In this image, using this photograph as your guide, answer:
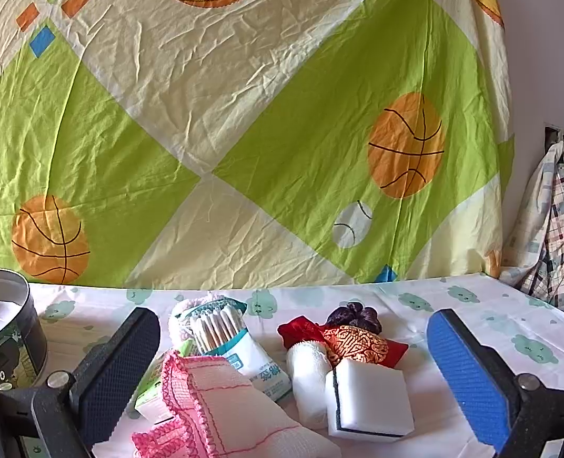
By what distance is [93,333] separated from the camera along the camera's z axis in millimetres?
325

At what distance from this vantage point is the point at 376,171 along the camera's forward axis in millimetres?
458

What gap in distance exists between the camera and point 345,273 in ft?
1.611

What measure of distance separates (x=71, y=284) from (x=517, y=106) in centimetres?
87.4

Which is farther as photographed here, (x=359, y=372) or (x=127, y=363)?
(x=359, y=372)

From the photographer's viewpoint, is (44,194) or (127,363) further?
(44,194)

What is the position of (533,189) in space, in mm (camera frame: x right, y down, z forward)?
(496, -73, 493)

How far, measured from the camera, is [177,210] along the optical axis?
1.401 ft

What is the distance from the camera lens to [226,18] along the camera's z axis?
35.8 cm

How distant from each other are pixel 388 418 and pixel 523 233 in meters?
0.526

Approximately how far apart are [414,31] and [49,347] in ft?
2.190

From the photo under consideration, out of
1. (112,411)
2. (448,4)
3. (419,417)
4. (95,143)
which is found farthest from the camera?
(448,4)

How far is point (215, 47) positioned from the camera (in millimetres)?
366

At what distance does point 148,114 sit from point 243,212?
189 millimetres

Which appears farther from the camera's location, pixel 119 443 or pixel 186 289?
pixel 186 289

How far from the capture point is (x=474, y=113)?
43.5 centimetres

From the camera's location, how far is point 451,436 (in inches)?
7.25

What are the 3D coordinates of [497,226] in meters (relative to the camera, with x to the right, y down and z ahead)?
(0.366, 0.000, 0.462)

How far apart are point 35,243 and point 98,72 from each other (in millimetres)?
264

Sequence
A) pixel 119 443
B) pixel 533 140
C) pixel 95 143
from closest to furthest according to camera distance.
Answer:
pixel 119 443
pixel 95 143
pixel 533 140

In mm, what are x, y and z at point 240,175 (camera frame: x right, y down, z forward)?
(-56, -72, 433)

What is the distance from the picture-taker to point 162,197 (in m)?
0.413

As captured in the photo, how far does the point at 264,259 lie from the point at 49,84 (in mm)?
412
